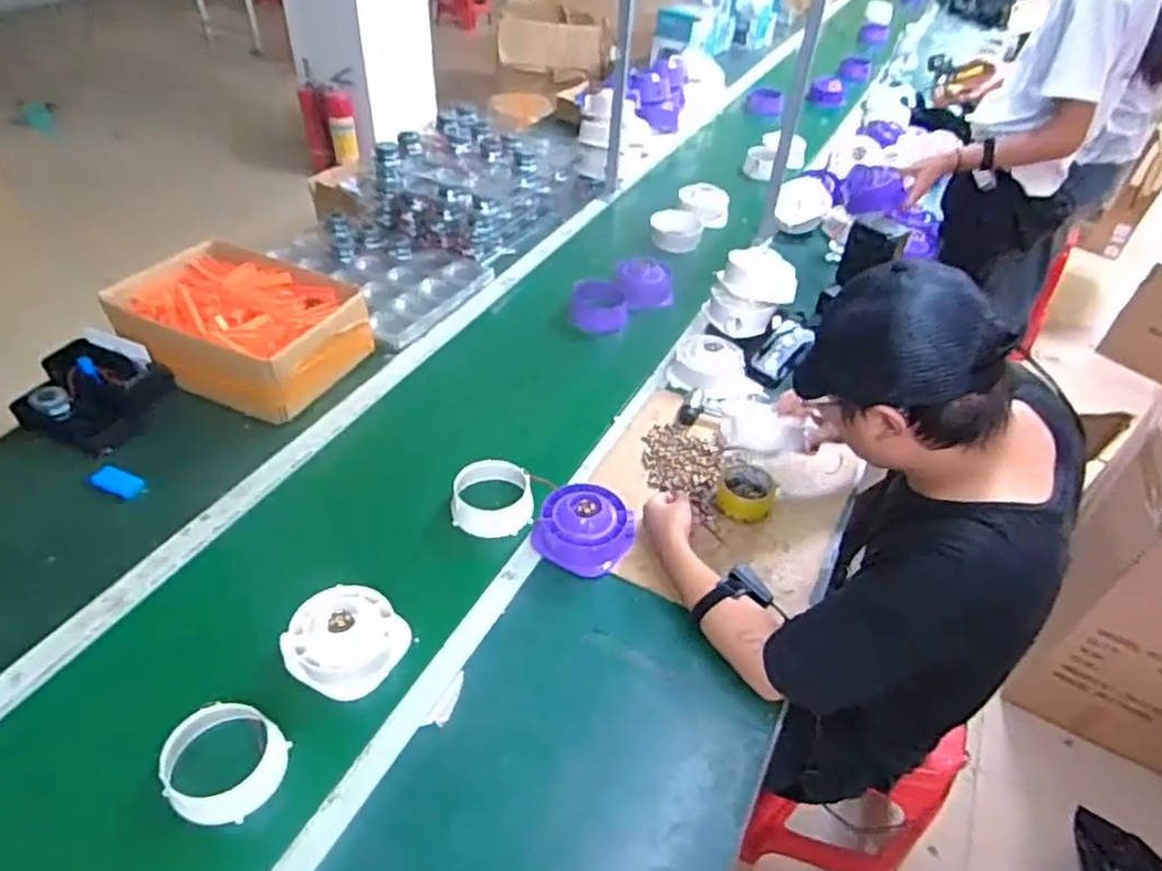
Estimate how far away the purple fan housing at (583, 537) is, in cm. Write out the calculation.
Opposite edges: (530, 533), (636, 532)
True size ≈ 15.7 cm
Size in pixels = √((636 - 530)² + (533 - 532)²) = 106 px
Focal length ≈ 710 px
Distance = focal length × true size / size in pixels = 710 × 15.7 / 106 = 105.2 cm
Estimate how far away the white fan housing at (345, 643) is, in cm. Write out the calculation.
Opposite edges: (383, 595), (304, 685)
True size ≈ 15.5 cm
Size in pixels = √((383 - 304)² + (685 - 595)²) = 120 px
Distance = focal length × true size / size in pixels = 710 × 15.5 / 120 = 91.7 cm
